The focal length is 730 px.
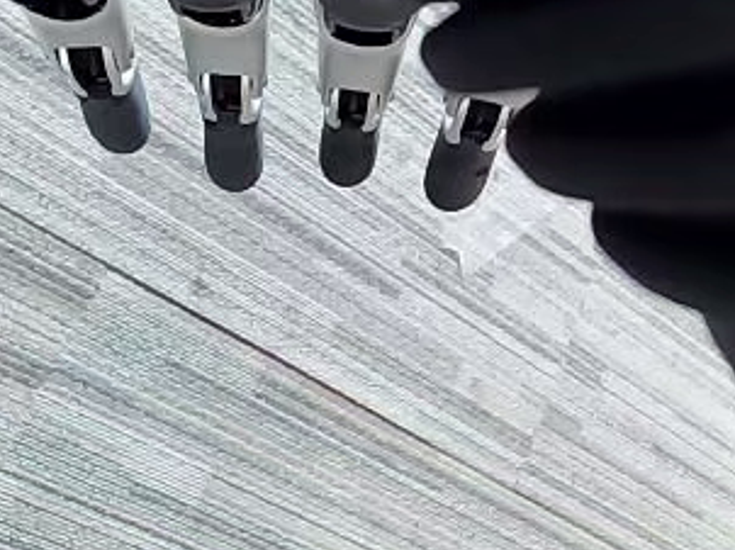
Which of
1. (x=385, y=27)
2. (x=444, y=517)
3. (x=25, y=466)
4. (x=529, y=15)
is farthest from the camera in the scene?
(x=444, y=517)

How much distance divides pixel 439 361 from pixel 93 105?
0.558 meters

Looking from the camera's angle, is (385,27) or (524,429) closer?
(385,27)

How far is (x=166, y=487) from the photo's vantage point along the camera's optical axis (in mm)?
585

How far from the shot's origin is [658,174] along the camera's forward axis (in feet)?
0.211

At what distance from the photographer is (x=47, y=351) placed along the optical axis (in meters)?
0.555

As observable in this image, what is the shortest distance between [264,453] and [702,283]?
0.581m

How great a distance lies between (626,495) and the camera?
2.580 ft

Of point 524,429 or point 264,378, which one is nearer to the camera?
point 264,378

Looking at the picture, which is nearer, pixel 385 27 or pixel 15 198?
pixel 385 27

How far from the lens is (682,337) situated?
2.735ft

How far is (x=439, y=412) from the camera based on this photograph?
0.690 metres

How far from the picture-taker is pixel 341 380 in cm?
65.0

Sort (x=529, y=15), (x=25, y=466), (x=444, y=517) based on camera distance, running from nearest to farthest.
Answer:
(x=529, y=15), (x=25, y=466), (x=444, y=517)

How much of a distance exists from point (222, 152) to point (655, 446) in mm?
754

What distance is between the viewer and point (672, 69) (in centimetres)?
5.8

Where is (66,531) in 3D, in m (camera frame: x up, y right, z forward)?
(-0.192, -0.225, 0.554)

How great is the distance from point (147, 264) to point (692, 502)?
65.2 cm

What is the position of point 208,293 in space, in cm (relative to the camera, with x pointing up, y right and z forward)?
(-1.6, -13.2, 60.4)

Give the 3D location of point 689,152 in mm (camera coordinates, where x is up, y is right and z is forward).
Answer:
(10, 27, 61)

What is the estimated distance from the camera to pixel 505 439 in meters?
0.721

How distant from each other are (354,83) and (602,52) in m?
0.110

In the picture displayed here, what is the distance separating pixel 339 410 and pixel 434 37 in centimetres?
59.1
